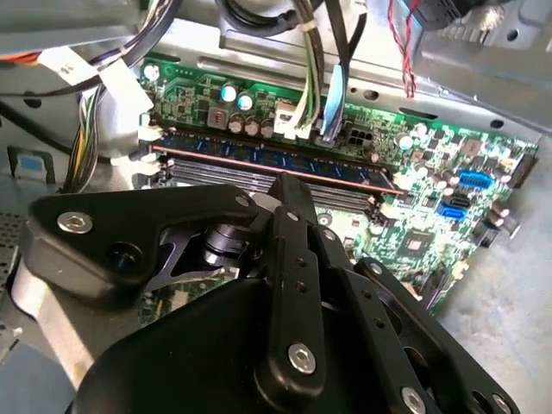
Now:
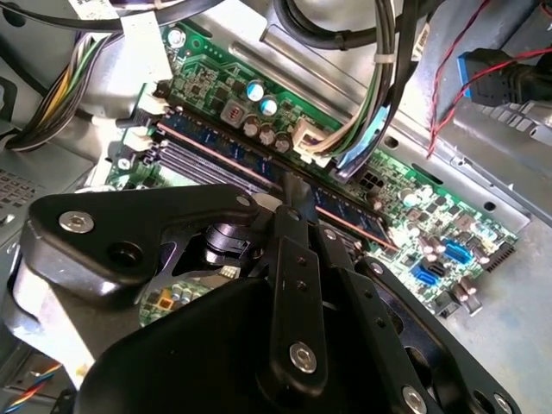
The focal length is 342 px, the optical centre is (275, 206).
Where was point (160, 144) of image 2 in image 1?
[167, 164]
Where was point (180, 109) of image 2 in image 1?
[173, 129]
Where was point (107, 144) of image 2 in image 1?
[130, 178]
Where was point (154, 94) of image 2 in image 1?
[149, 124]
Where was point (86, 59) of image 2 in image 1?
[90, 114]
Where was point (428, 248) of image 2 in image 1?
[441, 184]
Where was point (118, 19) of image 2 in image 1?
[97, 74]
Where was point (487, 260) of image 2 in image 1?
[508, 177]
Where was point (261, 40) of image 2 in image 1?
[221, 47]
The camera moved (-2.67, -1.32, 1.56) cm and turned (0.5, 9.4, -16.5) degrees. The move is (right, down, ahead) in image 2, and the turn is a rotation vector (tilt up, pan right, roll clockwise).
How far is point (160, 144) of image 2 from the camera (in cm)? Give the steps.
Same point in image 1: (167, 164)
Lens distortion: small
Corrected for the turn = (167, 164) rotated by (-0.5, -9.4, 16.5) degrees = (120, 125)
Shift in x = 120 − 160 = -40 px
Pixels from centre = 120 − 275 = -155 px
Depth = (focal length × move right − pixels from centre × move ahead) / shift = (342 × (-2.67) − (-155) × 1.56) / (-40) = (-913.14 − (-241.8)) / (-40) = -671.34 / (-40) = 16.8 cm
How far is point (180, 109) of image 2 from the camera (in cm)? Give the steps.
Same point in image 1: (173, 129)
Lens distortion: small
Corrected for the turn = (173, 129) rotated by (-0.5, -9.4, 16.5) degrees = (137, 92)
Shift in x = 137 − 180 = -43 px
Pixels from centre = 137 − 275 = -138 px
Depth = (focal length × move right − pixels from centre × move ahead) / shift = (342 × (-2.67) − (-138) × 1.56) / (-43) = (-913.14 − (-215.28)) / (-43) = -697.86 / (-43) = 16.2 cm
